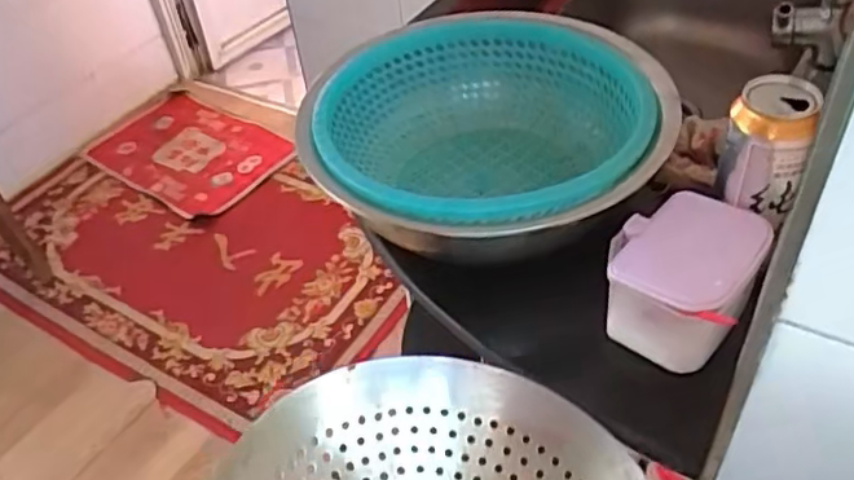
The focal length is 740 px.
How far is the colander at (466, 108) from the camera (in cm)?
70.5
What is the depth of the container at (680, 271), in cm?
57.0
